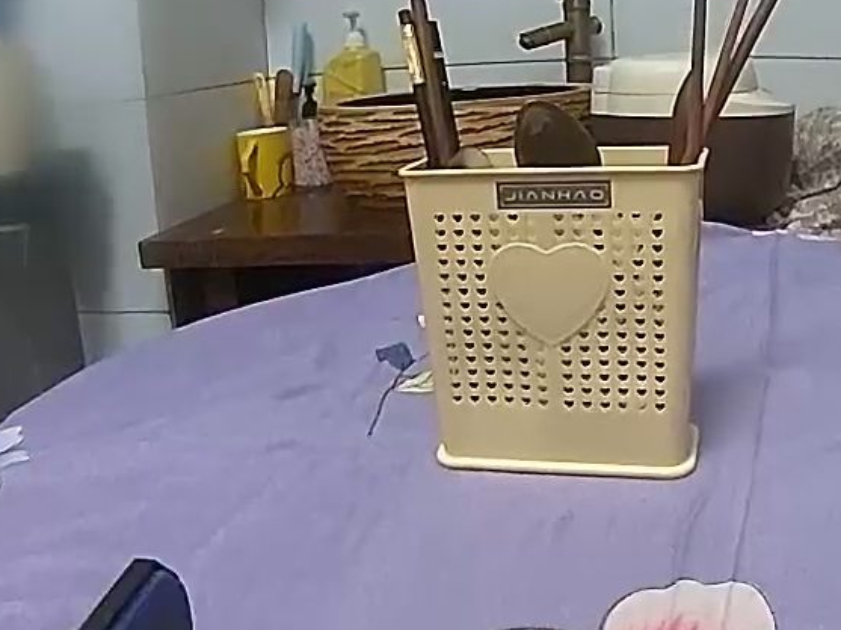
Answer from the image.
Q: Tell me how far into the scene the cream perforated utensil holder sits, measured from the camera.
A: about 43.4 cm
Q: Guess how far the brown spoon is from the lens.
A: about 41.8 cm
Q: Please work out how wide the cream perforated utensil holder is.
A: about 13.0 cm
